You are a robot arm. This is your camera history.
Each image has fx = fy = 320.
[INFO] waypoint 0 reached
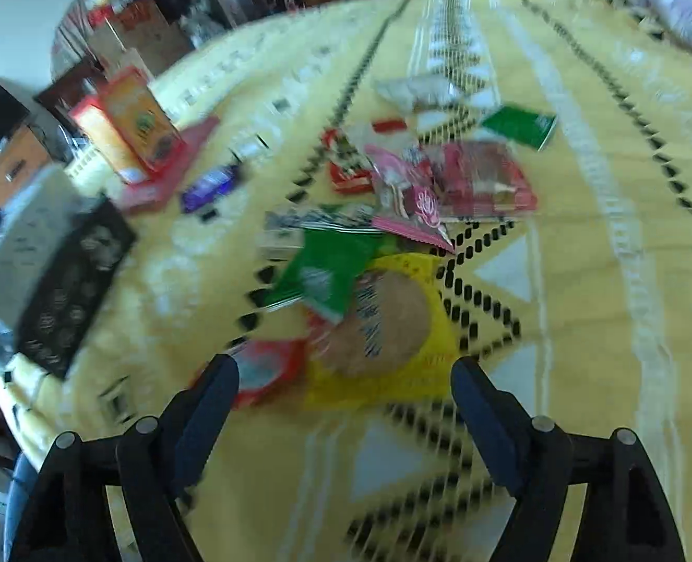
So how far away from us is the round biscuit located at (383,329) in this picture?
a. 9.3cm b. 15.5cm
b
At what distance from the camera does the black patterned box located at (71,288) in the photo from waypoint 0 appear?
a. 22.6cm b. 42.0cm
a
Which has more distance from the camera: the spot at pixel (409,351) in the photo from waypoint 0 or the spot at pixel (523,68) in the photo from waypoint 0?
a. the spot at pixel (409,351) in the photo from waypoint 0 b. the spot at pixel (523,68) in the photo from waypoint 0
b
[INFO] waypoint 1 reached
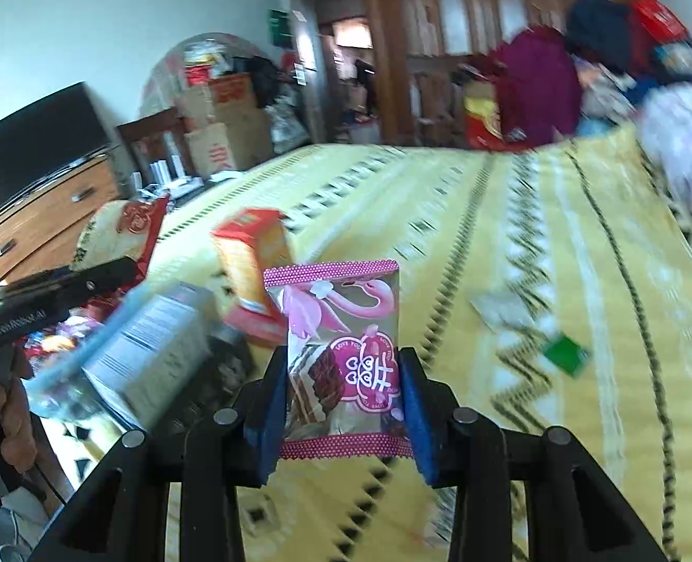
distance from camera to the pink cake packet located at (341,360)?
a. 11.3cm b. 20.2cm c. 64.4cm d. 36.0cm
a
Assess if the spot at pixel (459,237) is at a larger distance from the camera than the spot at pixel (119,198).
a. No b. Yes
a
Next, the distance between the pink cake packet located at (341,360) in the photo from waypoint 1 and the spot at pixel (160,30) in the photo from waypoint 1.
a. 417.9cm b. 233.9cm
b
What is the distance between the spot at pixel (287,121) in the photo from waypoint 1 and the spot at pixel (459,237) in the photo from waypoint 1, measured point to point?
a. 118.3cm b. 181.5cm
b
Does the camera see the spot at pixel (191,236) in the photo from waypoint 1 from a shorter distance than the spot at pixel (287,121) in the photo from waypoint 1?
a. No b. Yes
b
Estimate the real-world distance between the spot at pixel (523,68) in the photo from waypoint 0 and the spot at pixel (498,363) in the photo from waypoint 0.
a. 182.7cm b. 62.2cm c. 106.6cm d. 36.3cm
d
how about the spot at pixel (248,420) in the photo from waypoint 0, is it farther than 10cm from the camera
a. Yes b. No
a
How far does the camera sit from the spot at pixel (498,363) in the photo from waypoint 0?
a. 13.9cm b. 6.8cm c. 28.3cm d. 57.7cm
a
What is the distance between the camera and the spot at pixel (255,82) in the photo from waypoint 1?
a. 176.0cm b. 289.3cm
a
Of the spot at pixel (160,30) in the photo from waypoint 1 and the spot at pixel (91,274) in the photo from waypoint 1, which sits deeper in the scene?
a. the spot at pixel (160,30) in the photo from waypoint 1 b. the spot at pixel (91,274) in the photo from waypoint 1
a
